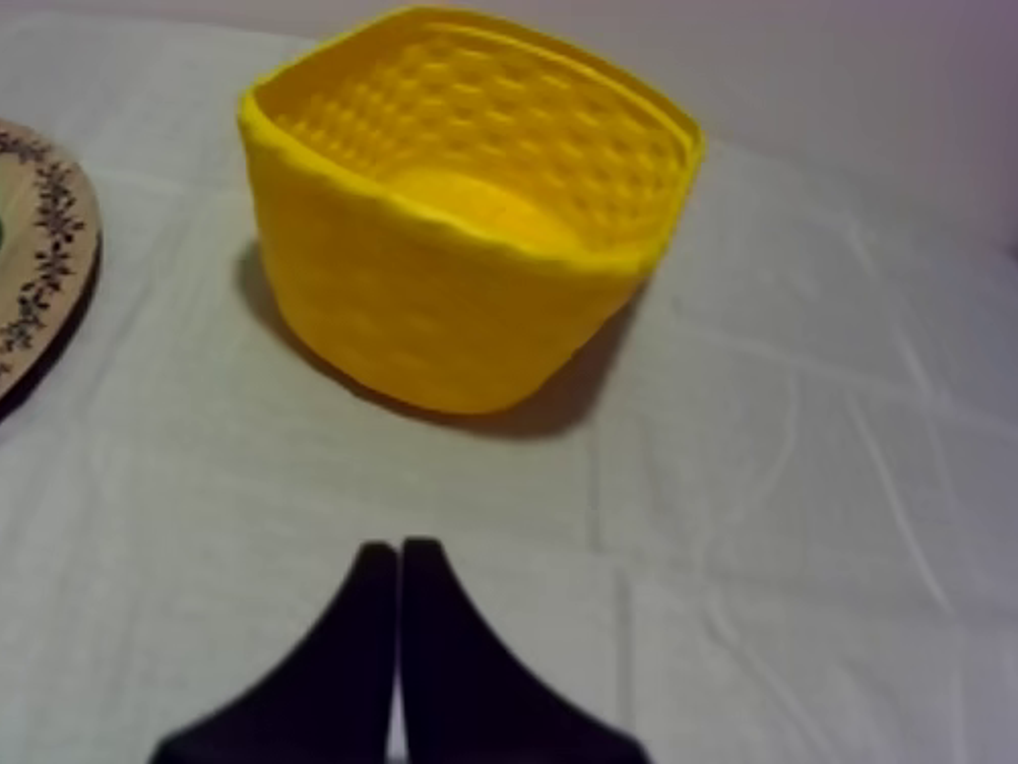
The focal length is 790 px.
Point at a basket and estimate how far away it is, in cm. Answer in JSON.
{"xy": [472, 163], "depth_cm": 46.5}
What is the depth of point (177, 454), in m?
0.302
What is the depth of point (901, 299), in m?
0.512
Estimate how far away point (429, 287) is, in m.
0.280
